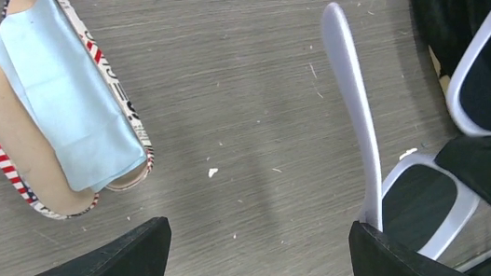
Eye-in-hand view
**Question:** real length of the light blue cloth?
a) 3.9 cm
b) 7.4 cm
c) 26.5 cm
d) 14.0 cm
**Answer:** d

